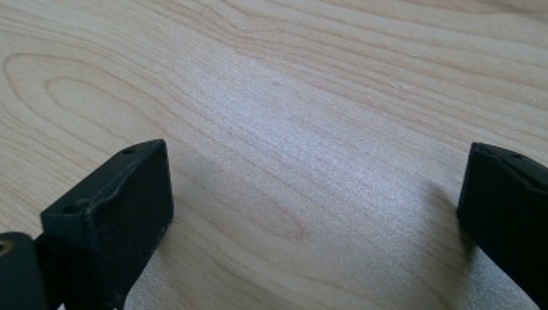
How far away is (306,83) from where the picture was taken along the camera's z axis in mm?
120

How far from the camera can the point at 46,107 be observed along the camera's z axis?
0.388 feet

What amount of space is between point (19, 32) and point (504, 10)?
0.632 feet

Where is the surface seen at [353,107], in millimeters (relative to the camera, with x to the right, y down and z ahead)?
(27, -16, 115)

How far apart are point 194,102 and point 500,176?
92 millimetres

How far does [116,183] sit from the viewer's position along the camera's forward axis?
0.068 meters

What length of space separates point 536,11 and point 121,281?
0.171m

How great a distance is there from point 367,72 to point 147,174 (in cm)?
8.3

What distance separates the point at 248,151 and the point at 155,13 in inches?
2.88

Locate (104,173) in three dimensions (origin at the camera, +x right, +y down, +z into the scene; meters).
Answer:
(-0.035, 0.004, 0.072)

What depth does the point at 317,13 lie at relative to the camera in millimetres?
134

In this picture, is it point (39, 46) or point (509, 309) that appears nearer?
point (509, 309)

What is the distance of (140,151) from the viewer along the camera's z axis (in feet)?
0.267

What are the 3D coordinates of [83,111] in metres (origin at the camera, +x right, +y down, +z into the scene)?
(-0.065, -0.015, 0.117)

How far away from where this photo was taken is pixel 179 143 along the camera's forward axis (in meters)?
0.111

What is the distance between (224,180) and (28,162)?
63 mm

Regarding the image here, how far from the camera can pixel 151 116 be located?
0.379ft

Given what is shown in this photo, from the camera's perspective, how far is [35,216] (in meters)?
0.102

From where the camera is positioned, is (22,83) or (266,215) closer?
(266,215)

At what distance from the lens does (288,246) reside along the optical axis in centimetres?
9.6
